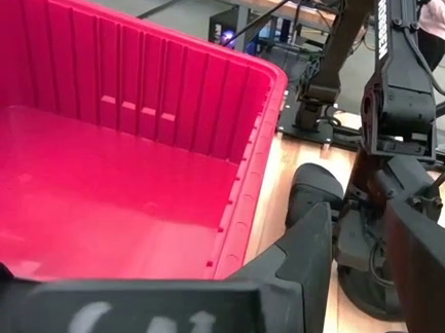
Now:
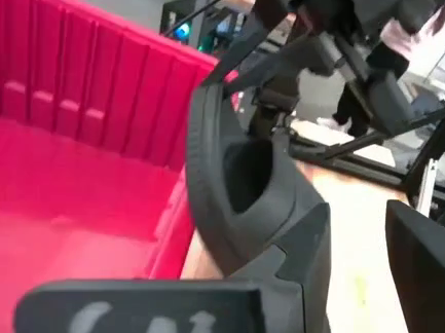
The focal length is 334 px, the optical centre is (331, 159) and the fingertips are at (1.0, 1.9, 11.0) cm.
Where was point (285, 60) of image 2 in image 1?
[327, 55]
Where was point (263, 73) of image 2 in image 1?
[307, 71]
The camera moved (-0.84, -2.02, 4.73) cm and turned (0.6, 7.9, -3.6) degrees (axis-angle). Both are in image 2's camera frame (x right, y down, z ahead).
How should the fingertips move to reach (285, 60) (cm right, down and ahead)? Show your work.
In image 1: (327, 55)
Lens distortion: small
With the camera's turn undone = (327, 55) rotated by (-0.6, -7.9, 3.6) degrees = (287, 56)
Shift in y = 56 - 60 = -4 px, too small to triangulate
Depth ≈ 20.7 cm
Right of the camera = (x - centre x) * depth / focal length = (285 - 331) * 20.7 / 334 = -2.9 cm
Down from the camera = (y - centre y) * depth / focal length = (60 - 159) * 20.7 / 334 = -6.1 cm
Offset = (right, down, depth) - fingertips = (-2.9, -6.1, 20.7) - (1.0, 1.9, 11.0) = (-3.9, -8.0, 9.7) cm
Would the fingertips close on that exact spot? no
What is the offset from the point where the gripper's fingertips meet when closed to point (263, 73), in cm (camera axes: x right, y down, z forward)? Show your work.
In image 1: (307, 71)
Lens distortion: small
With the camera's turn undone = (307, 71) rotated by (-0.6, -7.9, 3.6) degrees = (266, 70)
Shift in x = 266 - 263 = 3 px, too small to triangulate
Depth ≈ 21.2 cm
Right of the camera = (x - centre x) * depth / focal length = (263 - 331) * 21.2 / 334 = -4.3 cm
Down from the camera = (y - centre y) * depth / focal length = (73 - 159) * 21.2 / 334 = -5.5 cm
Offset = (right, down, depth) - fingertips = (-4.3, -5.5, 21.2) - (1.0, 1.9, 11.0) = (-5.3, -7.4, 10.2) cm
Would the fingertips close on that exact spot? no
